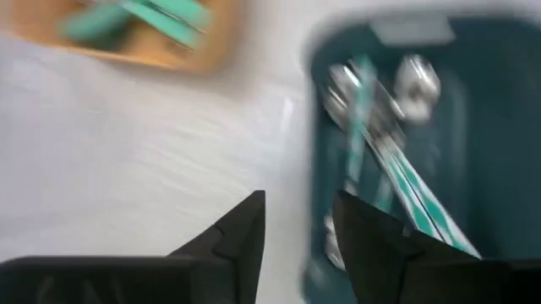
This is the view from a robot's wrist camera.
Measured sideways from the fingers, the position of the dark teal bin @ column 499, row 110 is 5.9 in to the right.
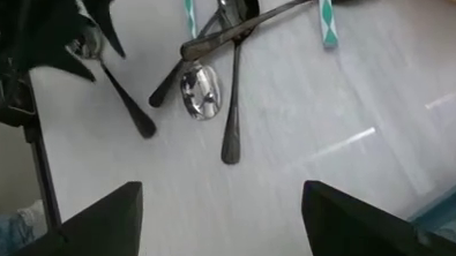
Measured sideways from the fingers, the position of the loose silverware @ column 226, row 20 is 1.1 in to the right.
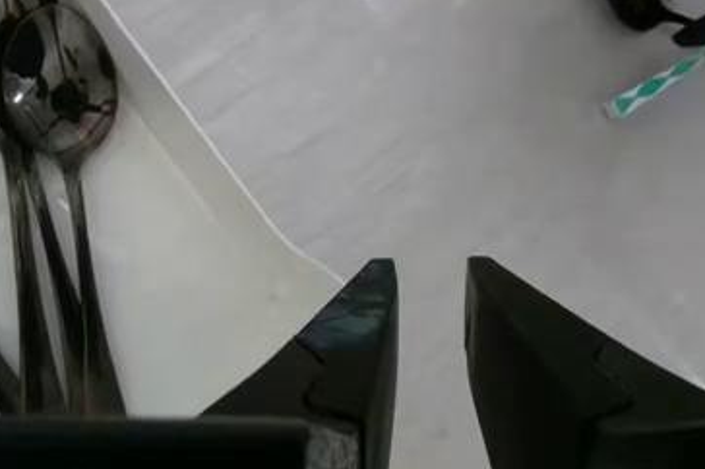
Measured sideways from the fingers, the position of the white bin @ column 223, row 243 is 2.7 in to the left.
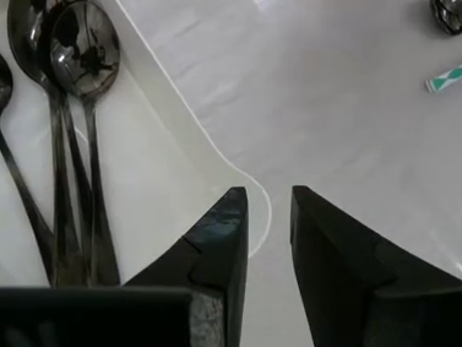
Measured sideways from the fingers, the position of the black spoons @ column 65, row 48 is 3.9 in to the left.
